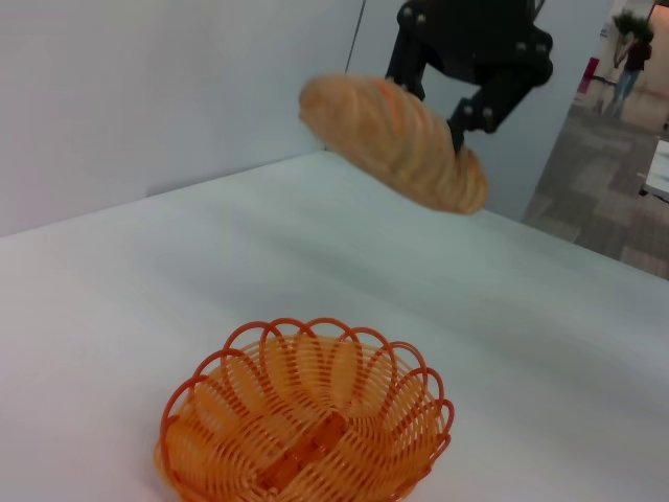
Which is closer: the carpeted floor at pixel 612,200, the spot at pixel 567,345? The spot at pixel 567,345.
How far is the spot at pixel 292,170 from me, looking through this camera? 0.836 m.
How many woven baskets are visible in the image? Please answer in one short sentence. There is one woven basket.
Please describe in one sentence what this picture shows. A black robotic gripper holds a bread-like item above a white table on which an orange woven basket with a looped rim rests, with part of an office-like space and a person visible in the background.
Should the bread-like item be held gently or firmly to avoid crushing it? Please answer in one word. Gently
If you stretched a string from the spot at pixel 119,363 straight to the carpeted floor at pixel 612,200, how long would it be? 3.913 m.
